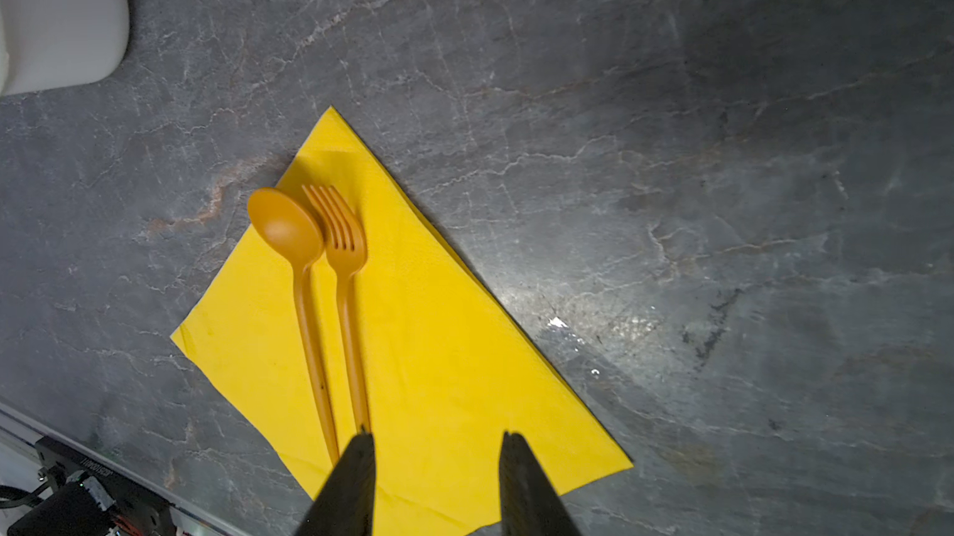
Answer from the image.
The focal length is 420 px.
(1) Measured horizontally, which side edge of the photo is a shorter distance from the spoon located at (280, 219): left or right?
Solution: left
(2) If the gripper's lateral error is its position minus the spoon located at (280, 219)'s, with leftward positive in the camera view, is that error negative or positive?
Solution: negative
